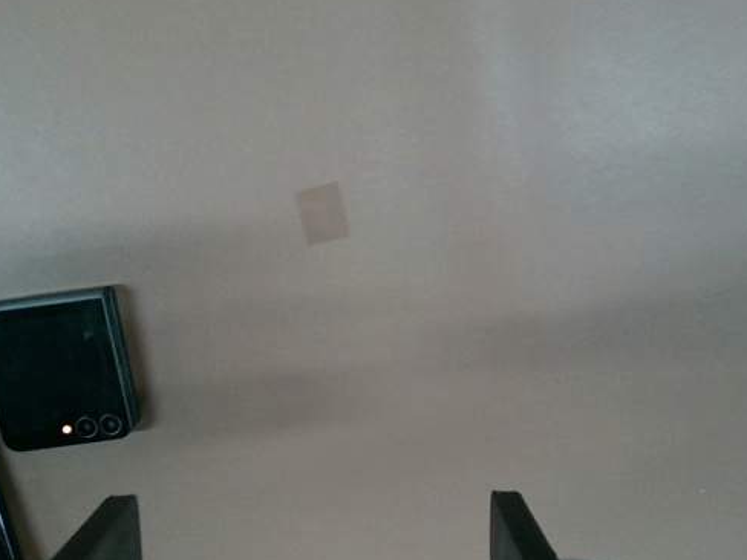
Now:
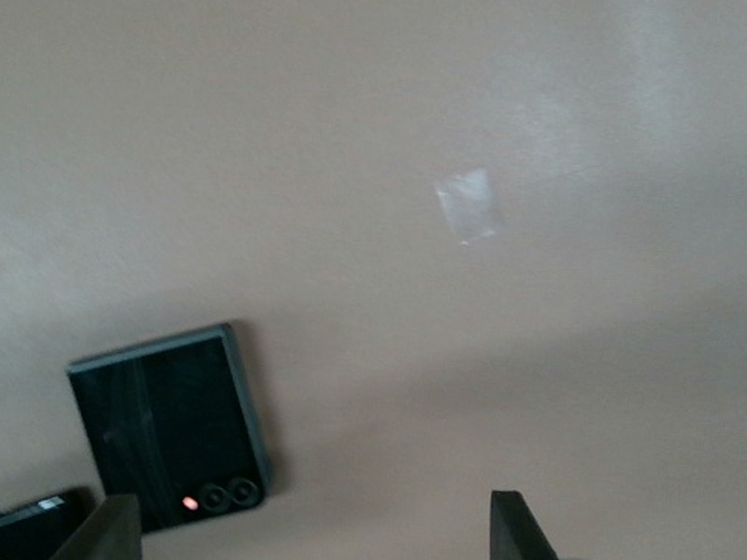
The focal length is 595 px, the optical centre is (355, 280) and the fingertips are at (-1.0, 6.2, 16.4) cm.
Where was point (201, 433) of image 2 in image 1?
[79, 375]
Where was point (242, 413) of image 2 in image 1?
[115, 363]
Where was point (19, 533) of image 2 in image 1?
out of view
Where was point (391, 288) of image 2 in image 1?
[250, 273]
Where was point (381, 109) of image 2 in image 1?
[255, 123]
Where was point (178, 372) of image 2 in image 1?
[62, 324]
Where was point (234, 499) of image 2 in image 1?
[104, 430]
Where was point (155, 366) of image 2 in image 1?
[43, 317]
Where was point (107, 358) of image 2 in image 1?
[4, 306]
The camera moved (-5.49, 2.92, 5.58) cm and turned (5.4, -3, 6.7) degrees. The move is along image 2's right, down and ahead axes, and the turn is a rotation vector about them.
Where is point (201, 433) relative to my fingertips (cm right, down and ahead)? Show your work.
Match in image 1: (79, 375)
Lens distortion: small
Corrected for the turn = (79, 375) rotated by (-5.4, 3, -6.7) degrees = (126, 461)
Shift in x = 126 - 201 = -75 px
Pixels from centre = 126 - 355 = -229 px
Depth = (focal length × move right - pixels from centre × move ahead) / shift = (595 × (-5.49) - (-229) × 5.58) / (-75) = (-3266.55 - (-1277.82)) / (-75) = -1988.73 / (-75) = 26.5 cm
Right of the camera = (x - centre x) × depth / focal length = (201 - 355) × 26.5 / 595 = -6.9 cm
Down from the camera = (y - centre y) × depth / focal length = (433 - 280) × 26.5 / 595 = 6.8 cm
From the fingertips = (right, down, depth) - fingertips = (-6.9, 6.8, 26.5) - (-1.0, 6.2, 16.4) = (-5.9, 0.6, 10.1) cm
Between the fingers? no
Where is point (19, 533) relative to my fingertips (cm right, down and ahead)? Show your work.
Match in image 1: out of view, so can't triangulate
Estimated depth ≈ 26.6 cm
Right of the camera ≈ -15.2 cm
Down from the camera ≈ 11.4 cm
From the fingertips = (right, down, depth) - fingertips = (-15.2, 11.4, 26.6) - (-1.0, 6.2, 16.4) = (-14.2, 5.2, 10.2) cm
Between the fingers? no
